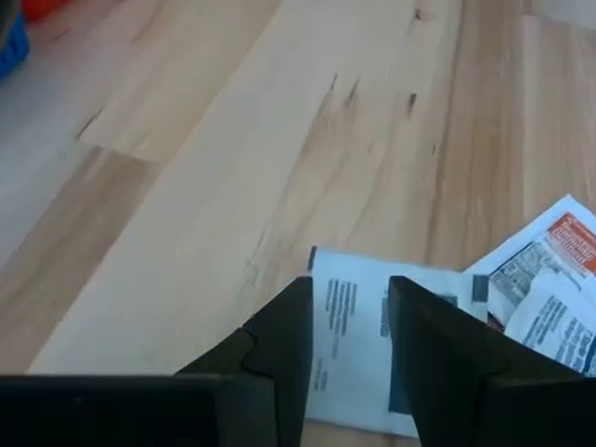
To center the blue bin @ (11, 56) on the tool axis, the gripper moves 13.8 centimetres left and 6.6 centimetres up.
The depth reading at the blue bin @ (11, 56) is 16.6 centimetres.
